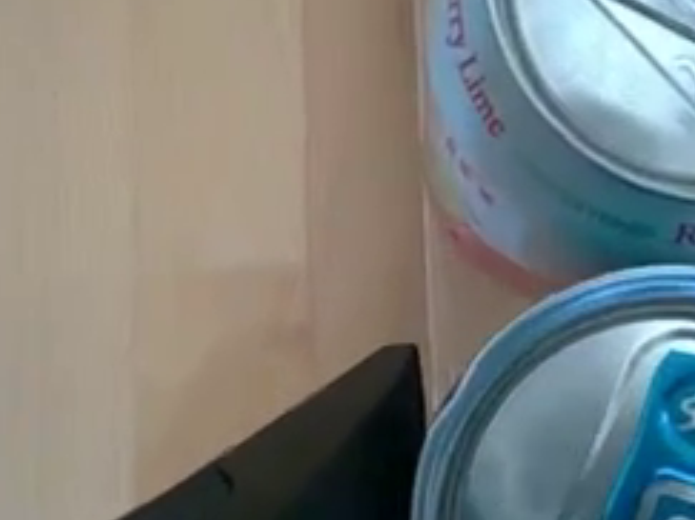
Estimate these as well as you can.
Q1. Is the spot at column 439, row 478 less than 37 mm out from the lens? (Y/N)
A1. N

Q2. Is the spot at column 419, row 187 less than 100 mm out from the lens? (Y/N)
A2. N

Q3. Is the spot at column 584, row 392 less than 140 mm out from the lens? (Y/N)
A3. Y

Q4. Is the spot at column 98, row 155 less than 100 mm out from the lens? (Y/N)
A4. N

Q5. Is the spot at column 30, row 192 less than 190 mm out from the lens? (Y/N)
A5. N

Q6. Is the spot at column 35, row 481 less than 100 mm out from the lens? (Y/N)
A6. N

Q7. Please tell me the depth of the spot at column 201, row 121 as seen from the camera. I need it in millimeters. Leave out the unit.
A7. 277

